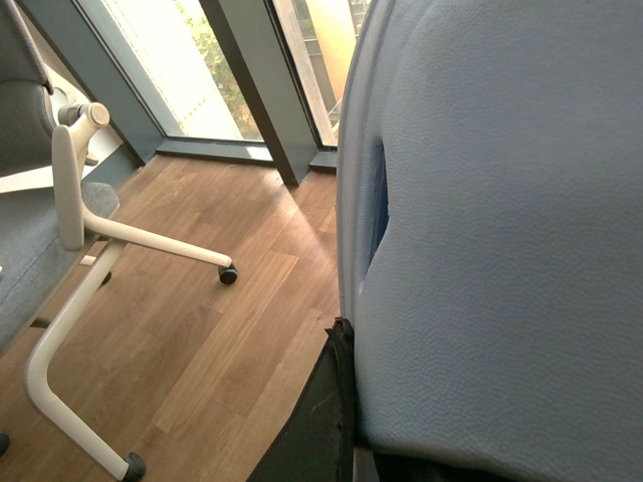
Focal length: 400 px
Query: The surface at (540, 138) — depth?
Result: 2.4 inches
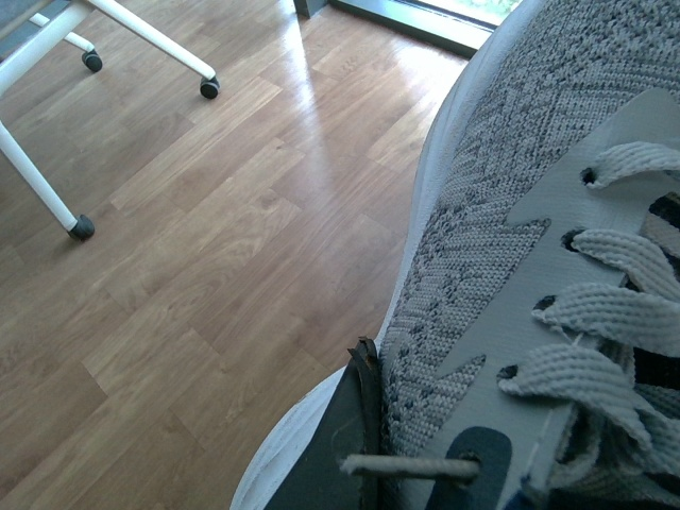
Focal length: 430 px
Query: The surface at (120, 339) — depth?
Result: 31.2 inches
